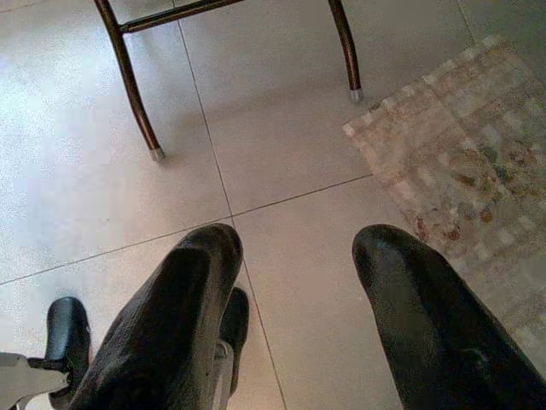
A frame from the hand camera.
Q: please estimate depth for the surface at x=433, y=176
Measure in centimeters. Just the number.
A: 67.9
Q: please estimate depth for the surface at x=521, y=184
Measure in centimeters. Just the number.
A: 67.1
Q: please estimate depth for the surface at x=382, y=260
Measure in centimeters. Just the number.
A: 8.7
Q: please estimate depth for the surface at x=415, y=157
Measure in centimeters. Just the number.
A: 68.5
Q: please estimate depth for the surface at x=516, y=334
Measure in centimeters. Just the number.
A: 63.7
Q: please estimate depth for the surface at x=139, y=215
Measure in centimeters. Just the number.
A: 67.5
